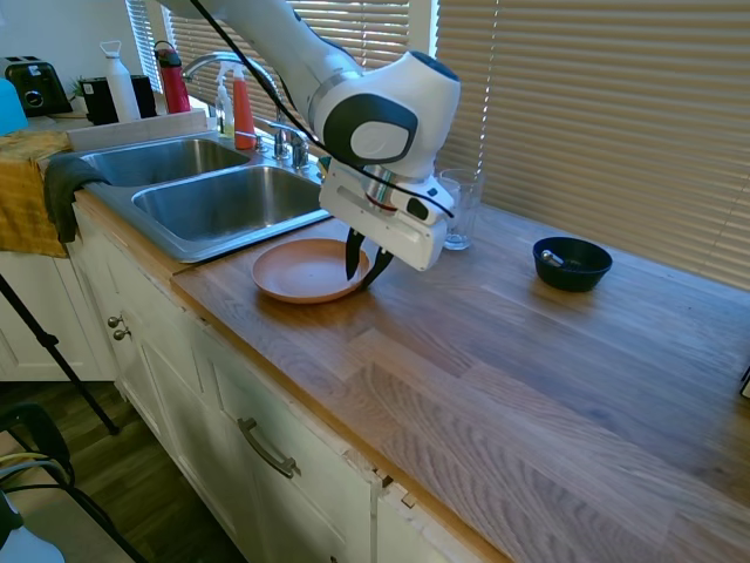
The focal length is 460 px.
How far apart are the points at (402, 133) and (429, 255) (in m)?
0.174
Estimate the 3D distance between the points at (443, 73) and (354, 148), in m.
0.128
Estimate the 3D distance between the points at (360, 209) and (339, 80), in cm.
19.8
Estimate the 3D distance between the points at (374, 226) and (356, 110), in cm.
20.4
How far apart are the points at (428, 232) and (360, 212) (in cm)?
11.2
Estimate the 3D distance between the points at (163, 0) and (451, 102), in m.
0.304
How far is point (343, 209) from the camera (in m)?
0.672
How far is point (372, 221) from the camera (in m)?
0.653
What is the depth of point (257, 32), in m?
0.490
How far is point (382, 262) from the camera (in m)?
0.682
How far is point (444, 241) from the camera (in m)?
0.633
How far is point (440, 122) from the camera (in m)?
0.537
